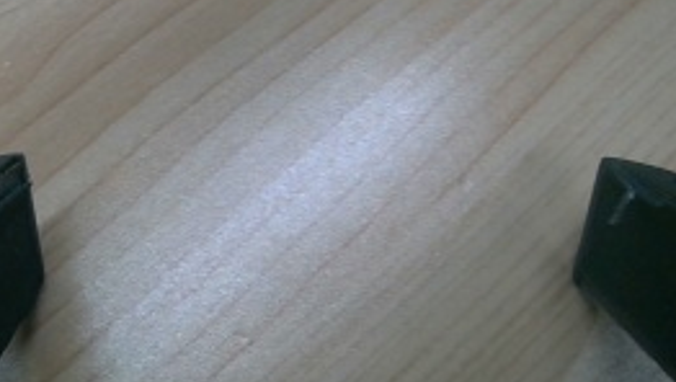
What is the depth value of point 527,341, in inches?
3.9 in

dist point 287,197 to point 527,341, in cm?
4.9 cm

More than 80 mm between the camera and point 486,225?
yes

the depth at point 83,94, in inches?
4.2 in

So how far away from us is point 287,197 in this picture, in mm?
104 mm

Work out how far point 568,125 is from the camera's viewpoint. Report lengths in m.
0.118 m

